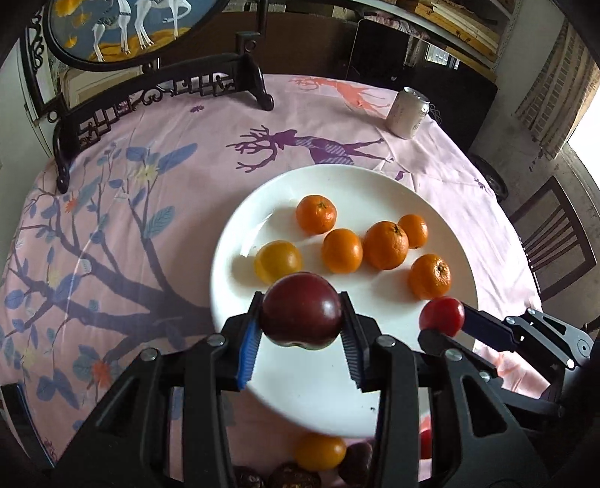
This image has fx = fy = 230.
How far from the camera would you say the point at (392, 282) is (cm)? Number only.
20.9

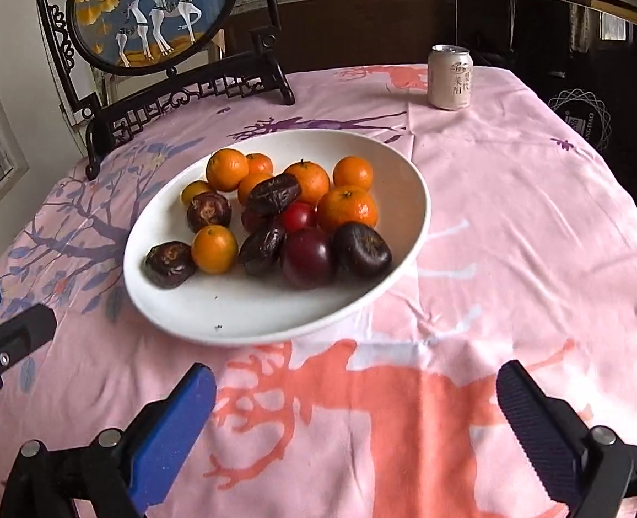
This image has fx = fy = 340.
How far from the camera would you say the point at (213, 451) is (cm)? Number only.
17.1

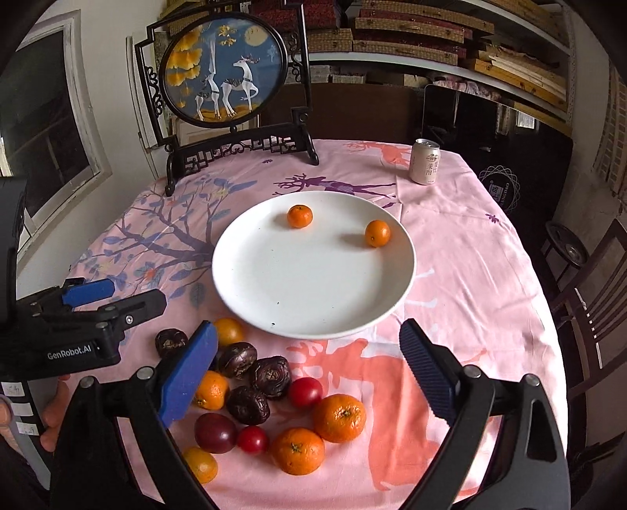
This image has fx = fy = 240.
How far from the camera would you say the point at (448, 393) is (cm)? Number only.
6.2

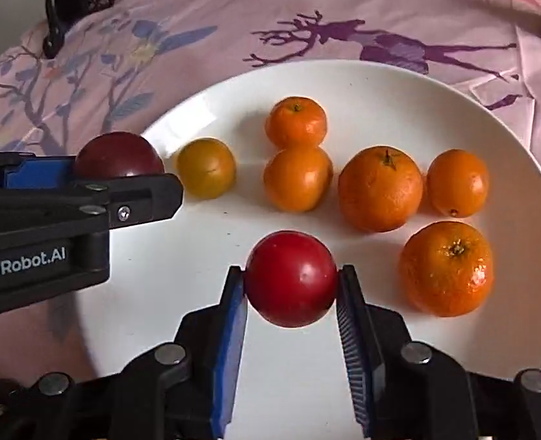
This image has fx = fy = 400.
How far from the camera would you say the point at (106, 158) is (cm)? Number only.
14.9

